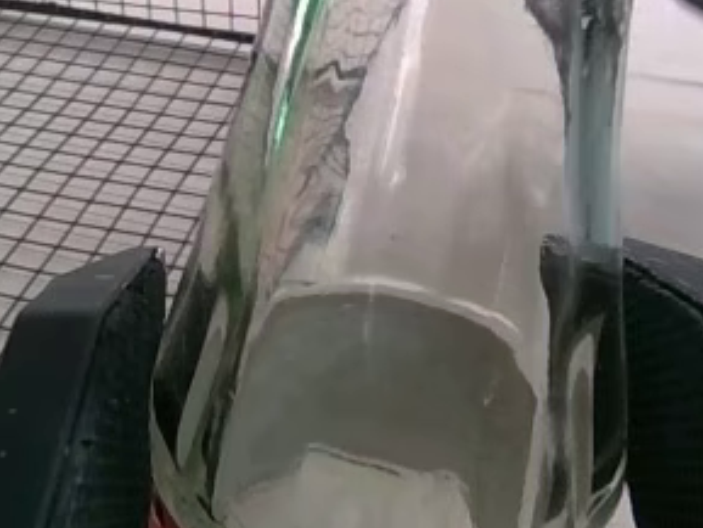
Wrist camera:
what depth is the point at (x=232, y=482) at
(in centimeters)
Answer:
About 8.8 cm.
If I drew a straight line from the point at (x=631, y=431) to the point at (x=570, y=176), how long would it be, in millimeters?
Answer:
About 27 mm.
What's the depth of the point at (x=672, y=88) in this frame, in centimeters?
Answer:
About 39.1 cm.
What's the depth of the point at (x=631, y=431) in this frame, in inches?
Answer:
About 3.7 in.
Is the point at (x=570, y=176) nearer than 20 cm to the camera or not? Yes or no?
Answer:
Yes.
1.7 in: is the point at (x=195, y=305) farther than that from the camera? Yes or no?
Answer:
Yes.
